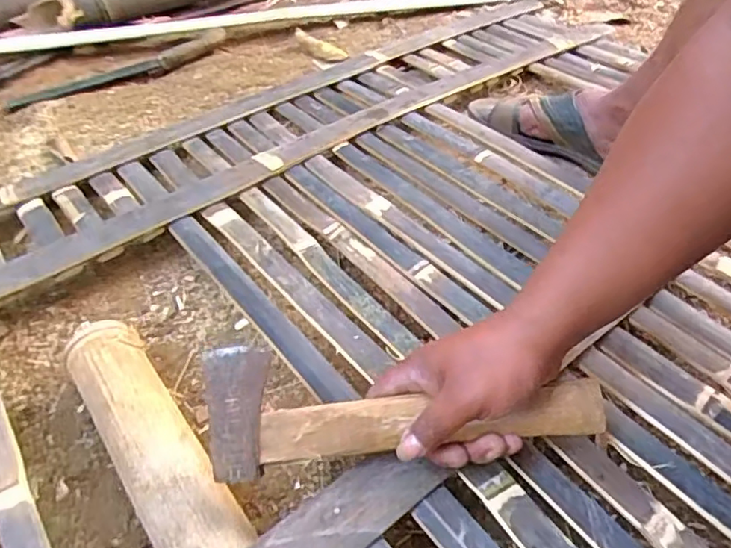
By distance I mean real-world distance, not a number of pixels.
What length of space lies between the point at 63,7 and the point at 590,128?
86.9 centimetres

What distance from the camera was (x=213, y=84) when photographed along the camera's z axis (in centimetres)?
91.1

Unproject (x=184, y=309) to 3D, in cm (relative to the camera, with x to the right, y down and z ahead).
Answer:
(-18.5, 3.6, 61.6)

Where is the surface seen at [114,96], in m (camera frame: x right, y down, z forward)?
(-0.382, -0.272, 0.914)

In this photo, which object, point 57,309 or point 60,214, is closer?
point 57,309

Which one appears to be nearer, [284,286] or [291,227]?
[284,286]

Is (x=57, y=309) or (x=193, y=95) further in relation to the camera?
(x=193, y=95)

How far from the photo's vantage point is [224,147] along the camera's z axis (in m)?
0.760

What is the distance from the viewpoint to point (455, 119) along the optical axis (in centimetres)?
79.0

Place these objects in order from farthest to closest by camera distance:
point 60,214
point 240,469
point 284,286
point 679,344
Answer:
point 60,214
point 284,286
point 679,344
point 240,469

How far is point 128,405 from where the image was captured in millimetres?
471

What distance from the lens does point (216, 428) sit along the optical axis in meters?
0.403

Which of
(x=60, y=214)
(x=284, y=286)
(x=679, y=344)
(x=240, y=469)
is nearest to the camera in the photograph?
(x=240, y=469)

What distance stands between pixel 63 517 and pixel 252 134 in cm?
49.2

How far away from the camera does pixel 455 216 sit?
629 millimetres

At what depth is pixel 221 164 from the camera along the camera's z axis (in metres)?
0.721

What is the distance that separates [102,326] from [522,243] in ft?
1.345

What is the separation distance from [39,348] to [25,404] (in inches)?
2.51

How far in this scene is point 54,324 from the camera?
613 mm

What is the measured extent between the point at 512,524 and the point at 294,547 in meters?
0.145

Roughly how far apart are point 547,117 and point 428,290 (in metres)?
0.348

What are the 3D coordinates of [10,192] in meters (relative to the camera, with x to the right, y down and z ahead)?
(-0.402, -0.094, 0.690)

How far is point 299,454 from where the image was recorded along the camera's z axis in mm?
401
